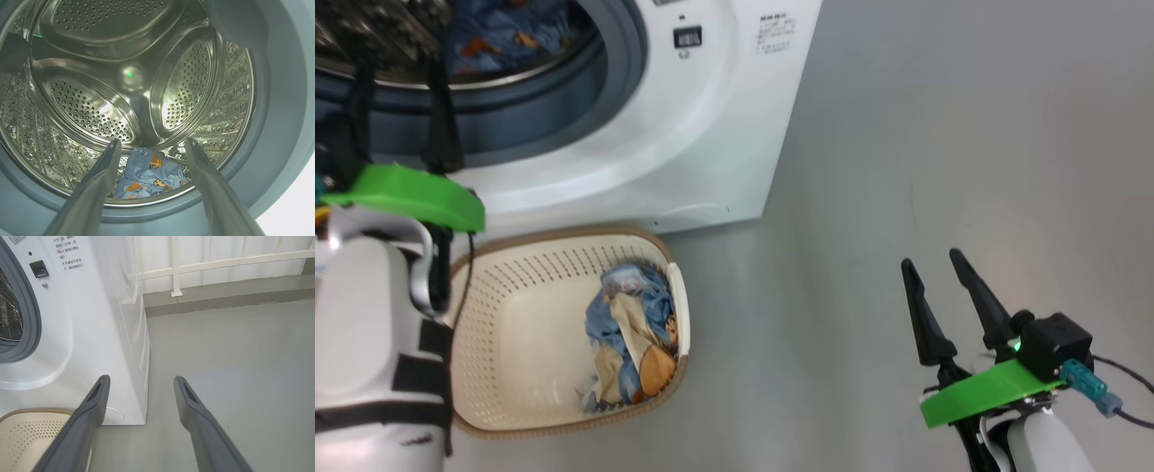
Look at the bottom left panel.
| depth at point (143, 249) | 85.3 cm. |
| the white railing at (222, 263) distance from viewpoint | 91.2 cm. |
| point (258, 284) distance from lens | 99.7 cm. |
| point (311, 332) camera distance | 72.1 cm. |
